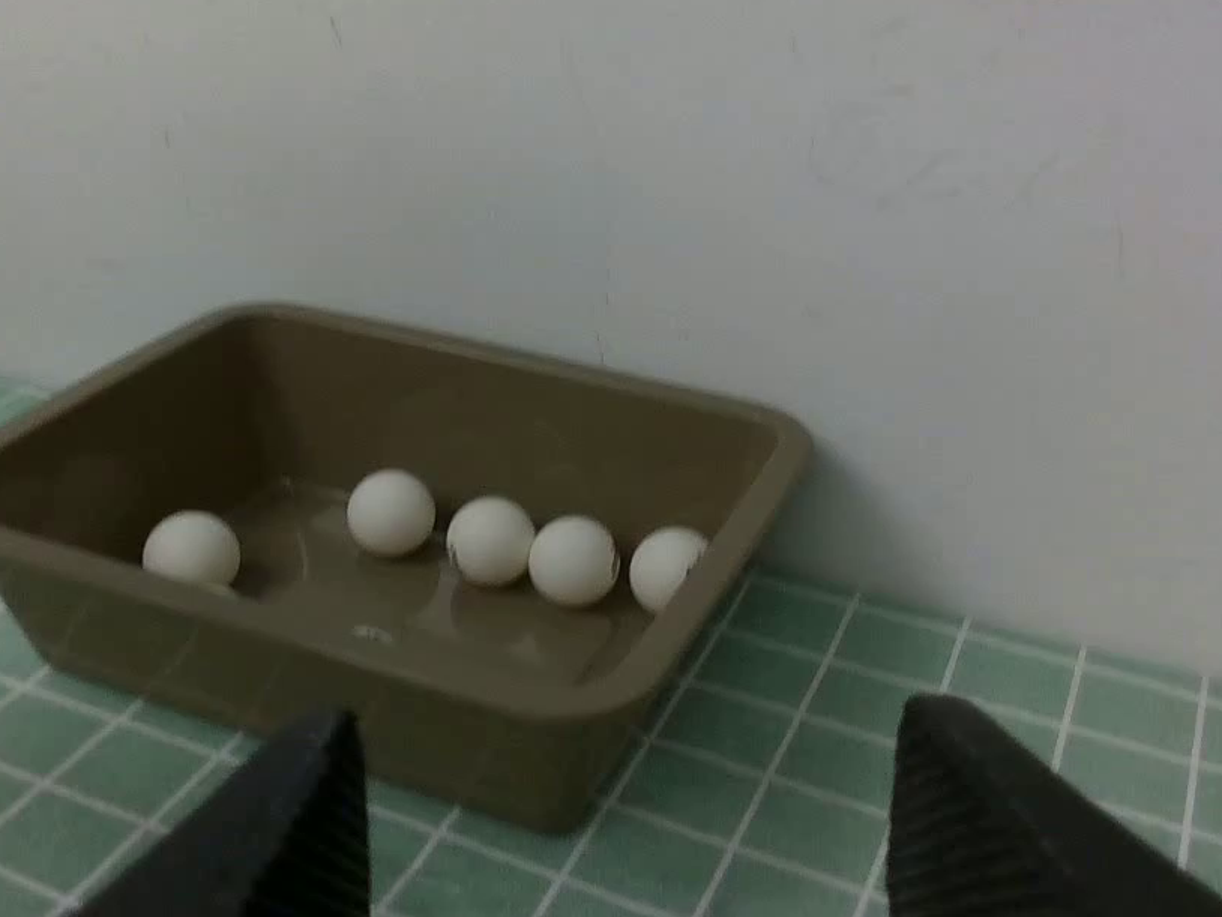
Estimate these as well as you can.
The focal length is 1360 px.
| depth of the ball located at column 575, row 554 | 18 inches. |
